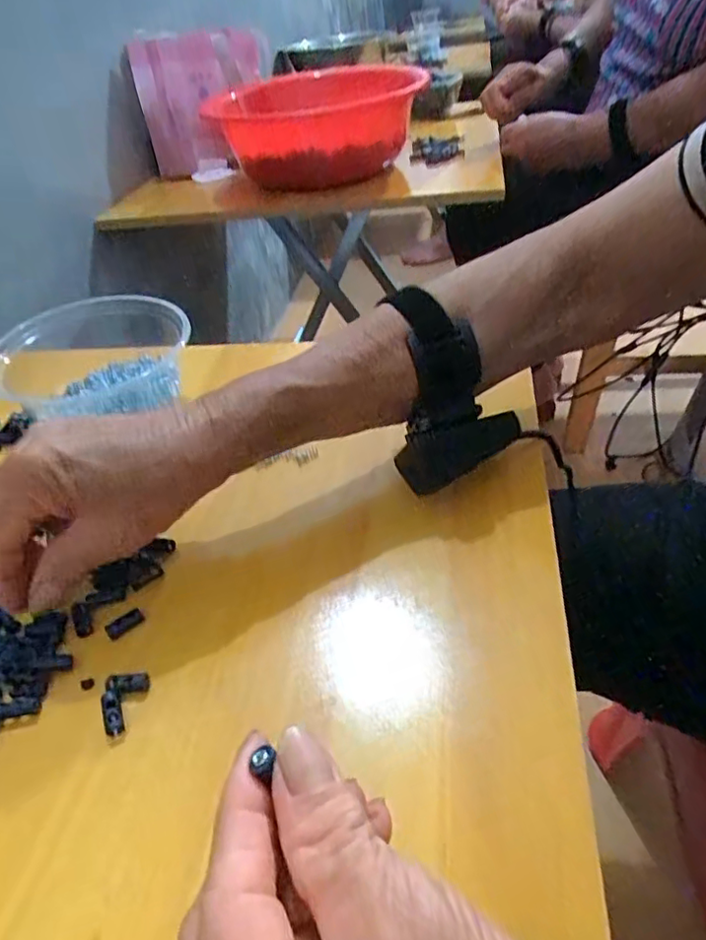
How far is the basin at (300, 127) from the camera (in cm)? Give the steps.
Opposite edges: (199, 116), (429, 81)
Physical span ≈ 35.7 cm
Span in the image = √((429 - 199)² + (116 - 81)²) = 233 px
Focal length ≈ 580 px
Depth = focal length × physical span / span in the image = 580 × 35.7 / 233 = 88.9 cm
